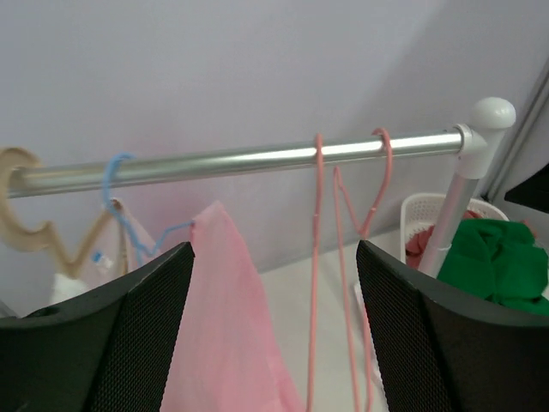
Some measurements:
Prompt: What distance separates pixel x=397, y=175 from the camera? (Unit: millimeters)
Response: approximately 774 mm

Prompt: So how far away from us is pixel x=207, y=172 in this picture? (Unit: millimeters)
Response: approximately 246 mm

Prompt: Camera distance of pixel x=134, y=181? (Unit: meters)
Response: approximately 0.24 m

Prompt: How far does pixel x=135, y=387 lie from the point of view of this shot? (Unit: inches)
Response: approximately 4 in

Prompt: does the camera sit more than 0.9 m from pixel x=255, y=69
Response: no

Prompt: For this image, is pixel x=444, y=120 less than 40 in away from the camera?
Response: yes

